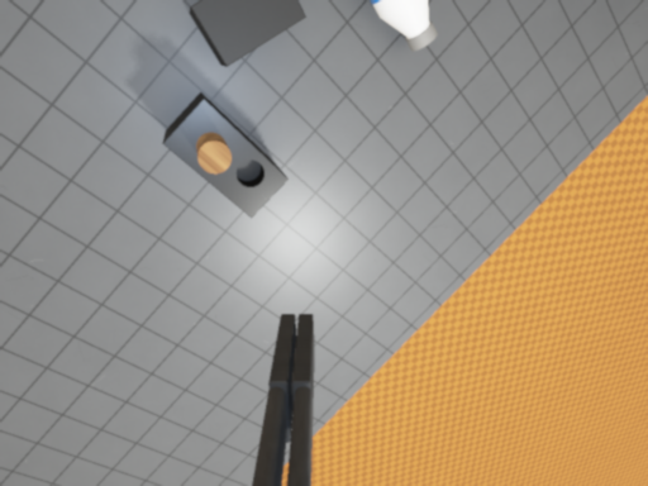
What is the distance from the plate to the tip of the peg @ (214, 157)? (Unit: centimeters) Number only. 4
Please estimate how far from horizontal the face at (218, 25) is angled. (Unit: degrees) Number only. 0
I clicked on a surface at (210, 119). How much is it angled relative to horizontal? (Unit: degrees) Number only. 0
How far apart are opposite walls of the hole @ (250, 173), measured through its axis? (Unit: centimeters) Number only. 3
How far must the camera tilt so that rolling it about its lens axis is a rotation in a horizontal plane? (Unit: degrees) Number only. 29
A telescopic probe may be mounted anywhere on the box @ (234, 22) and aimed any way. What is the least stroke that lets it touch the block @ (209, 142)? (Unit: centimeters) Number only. 3
